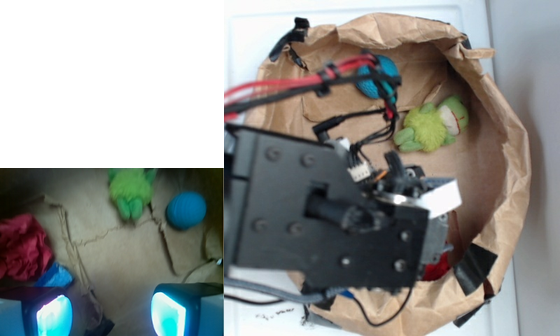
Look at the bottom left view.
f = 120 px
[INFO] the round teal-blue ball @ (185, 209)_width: 4.5 cm
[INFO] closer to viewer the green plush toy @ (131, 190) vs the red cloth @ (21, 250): the red cloth
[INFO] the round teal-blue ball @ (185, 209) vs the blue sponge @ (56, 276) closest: the blue sponge
